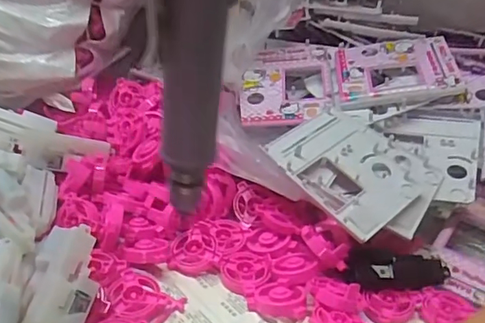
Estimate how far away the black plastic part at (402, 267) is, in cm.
50.6
